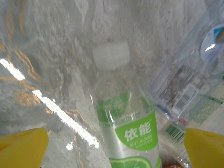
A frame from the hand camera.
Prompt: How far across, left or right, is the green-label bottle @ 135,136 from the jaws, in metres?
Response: Right by 0.018 meters.

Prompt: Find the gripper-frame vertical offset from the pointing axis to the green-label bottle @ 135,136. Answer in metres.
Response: Down by 0.024 meters.

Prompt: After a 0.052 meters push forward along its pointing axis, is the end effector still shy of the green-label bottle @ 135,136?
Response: No.

